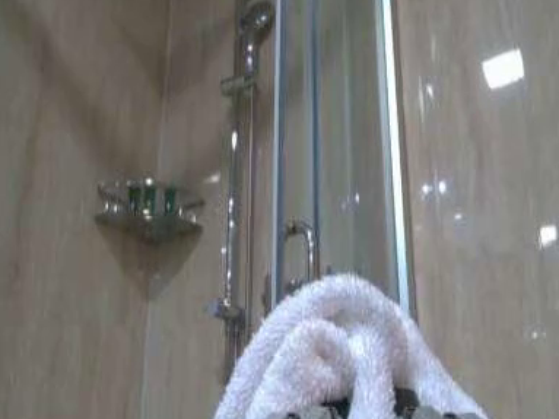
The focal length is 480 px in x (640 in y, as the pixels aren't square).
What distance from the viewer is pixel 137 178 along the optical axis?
63.88 inches

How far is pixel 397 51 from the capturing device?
1.263 m

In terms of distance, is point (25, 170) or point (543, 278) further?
point (25, 170)

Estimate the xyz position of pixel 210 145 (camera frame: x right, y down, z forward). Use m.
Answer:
(-0.216, -0.153, 1.577)

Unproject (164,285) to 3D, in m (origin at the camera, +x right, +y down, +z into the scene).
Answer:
(-0.359, 0.182, 1.543)

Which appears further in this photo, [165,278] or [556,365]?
[165,278]

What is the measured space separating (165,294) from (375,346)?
1.409 metres

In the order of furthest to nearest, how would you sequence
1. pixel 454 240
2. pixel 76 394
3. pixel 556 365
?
pixel 76 394 → pixel 454 240 → pixel 556 365

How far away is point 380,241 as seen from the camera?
45.13 inches

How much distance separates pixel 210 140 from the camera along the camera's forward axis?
1.582 m

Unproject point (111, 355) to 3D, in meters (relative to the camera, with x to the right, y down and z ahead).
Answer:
(-0.485, 0.322, 1.434)

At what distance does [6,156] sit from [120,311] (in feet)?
1.418

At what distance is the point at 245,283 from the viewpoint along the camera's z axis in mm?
1355

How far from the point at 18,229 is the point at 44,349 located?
23.8 centimetres

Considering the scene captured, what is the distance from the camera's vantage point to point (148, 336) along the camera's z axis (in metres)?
1.528

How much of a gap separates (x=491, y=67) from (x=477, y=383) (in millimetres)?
561

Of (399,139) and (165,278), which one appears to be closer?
(399,139)

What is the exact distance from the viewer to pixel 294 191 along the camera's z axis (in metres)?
1.354

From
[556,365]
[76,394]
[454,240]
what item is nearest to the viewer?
[556,365]

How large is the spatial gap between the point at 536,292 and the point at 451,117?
0.379 metres

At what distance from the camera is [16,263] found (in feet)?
4.174

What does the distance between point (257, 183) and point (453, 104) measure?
585 millimetres

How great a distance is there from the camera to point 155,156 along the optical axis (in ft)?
5.591
